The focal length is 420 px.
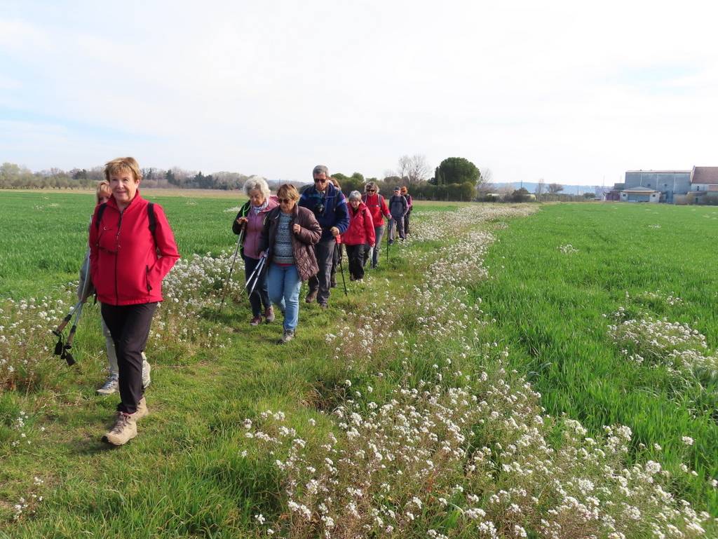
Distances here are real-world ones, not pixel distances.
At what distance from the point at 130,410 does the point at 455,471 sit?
2.74 meters

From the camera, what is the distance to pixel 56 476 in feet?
10.2

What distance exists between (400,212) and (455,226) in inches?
223

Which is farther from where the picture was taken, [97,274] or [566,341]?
[566,341]

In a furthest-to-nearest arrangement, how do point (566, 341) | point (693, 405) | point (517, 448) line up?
point (566, 341) > point (693, 405) > point (517, 448)

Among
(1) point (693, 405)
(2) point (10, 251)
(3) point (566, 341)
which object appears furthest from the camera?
(2) point (10, 251)

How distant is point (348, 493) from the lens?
2676 mm

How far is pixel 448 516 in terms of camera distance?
2.68m

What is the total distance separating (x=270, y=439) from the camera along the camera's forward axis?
10.1ft

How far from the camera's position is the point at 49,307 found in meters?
6.14

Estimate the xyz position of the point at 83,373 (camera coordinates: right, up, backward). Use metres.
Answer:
(-3.07, -1.16, -4.64)

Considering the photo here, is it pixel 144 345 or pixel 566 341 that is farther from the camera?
pixel 566 341

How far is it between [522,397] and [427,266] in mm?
6731

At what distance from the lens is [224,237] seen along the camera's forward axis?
15.1 metres

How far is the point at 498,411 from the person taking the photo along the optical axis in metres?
3.77

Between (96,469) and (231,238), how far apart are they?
12.4m

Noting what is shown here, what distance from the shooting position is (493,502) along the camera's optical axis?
8.78 feet

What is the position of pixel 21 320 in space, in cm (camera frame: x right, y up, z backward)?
(-402, -61, -495)

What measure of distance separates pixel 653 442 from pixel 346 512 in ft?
8.40

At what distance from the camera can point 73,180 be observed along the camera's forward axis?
79.4m

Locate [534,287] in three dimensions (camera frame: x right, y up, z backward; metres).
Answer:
(3.39, -0.35, -8.02)

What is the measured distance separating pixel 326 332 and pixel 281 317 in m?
1.30
